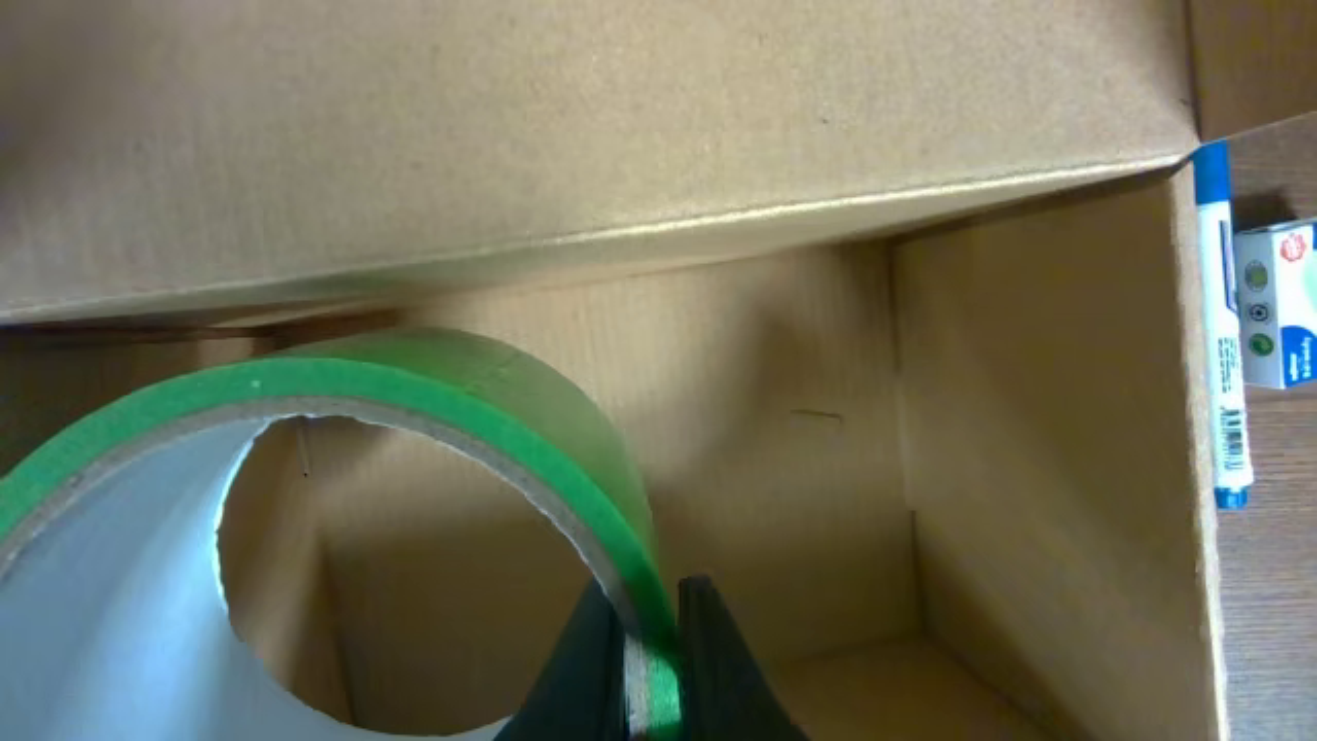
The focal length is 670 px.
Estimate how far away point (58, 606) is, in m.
0.09
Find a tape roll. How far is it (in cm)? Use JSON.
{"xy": [126, 667], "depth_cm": 10.3}
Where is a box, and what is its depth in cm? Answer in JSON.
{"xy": [1272, 250], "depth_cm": 20.9}
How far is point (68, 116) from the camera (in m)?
0.09
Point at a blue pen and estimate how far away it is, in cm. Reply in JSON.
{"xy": [1231, 466], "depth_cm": 21.6}
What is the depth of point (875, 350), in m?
0.21
